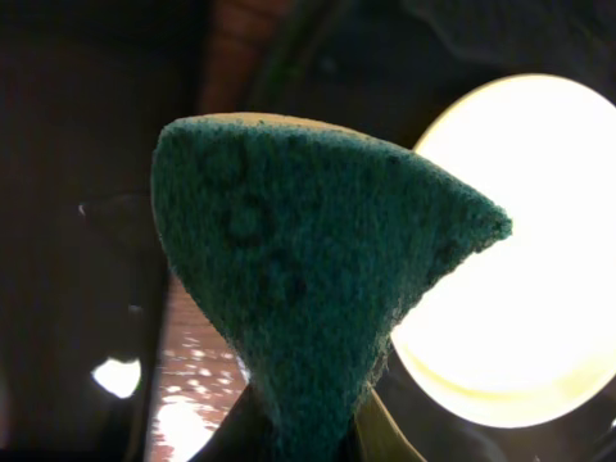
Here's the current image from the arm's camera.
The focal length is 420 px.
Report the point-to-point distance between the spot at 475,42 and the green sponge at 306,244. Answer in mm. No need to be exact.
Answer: I'd say 203 millimeters.
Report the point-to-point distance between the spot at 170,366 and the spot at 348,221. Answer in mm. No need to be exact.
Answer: I'd say 159 millimeters.
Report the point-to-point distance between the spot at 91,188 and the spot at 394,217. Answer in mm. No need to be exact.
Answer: I'd say 152 millimeters.
